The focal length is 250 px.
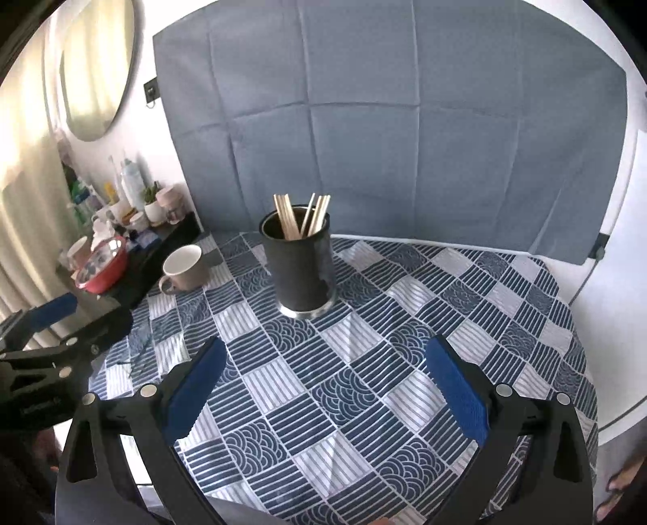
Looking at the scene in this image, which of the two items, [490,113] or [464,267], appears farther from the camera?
[464,267]

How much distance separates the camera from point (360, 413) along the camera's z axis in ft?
0.980

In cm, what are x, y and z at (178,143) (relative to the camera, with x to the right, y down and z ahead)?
(-37.4, -32.5, 50.8)

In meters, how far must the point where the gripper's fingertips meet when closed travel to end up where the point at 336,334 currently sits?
0.283

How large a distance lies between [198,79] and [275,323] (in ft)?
1.821

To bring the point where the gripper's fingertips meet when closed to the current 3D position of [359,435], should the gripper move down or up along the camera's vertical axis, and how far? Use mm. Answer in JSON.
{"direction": "down", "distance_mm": 185}

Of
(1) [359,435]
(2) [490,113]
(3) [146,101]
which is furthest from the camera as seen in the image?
(3) [146,101]

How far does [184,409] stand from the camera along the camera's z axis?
0.069 meters

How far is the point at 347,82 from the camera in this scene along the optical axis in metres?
0.355

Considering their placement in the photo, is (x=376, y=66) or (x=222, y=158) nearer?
(x=376, y=66)

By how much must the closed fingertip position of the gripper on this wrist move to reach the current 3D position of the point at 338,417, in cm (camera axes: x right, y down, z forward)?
(2.1, 16.7, 16.9)

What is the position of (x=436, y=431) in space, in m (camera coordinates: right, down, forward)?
(0.155, 0.222, 0.260)

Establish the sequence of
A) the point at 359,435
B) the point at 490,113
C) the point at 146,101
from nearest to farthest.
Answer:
the point at 359,435 → the point at 490,113 → the point at 146,101

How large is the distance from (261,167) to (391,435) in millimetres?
563

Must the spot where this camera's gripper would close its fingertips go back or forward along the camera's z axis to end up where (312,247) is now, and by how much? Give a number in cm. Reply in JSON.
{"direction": "forward", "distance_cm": 21.7}

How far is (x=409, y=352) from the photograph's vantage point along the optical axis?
36.2cm

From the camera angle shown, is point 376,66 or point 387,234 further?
point 387,234

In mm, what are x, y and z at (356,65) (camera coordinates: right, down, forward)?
(60, -361, 330)

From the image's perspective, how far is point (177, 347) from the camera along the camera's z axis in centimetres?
39.1

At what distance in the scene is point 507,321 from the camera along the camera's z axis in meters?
0.371

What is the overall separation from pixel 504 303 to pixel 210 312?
23.48 inches

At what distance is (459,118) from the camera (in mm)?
345

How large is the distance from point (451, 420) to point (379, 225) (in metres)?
0.427

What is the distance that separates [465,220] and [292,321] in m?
0.426

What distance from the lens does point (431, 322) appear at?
15.61 inches

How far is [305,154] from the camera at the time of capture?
475mm

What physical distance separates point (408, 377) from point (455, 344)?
104mm
